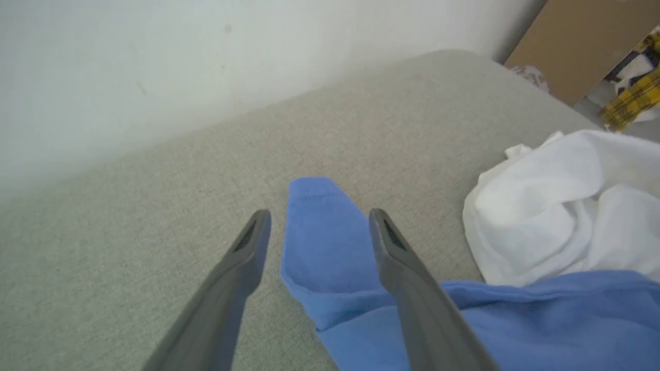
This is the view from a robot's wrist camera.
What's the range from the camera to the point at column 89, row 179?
23.8cm
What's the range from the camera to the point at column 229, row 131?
29.0cm
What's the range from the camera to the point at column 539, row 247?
16.8cm
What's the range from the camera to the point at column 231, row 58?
35.3cm
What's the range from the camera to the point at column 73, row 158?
32.8cm
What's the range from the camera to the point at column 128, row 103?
32.0cm
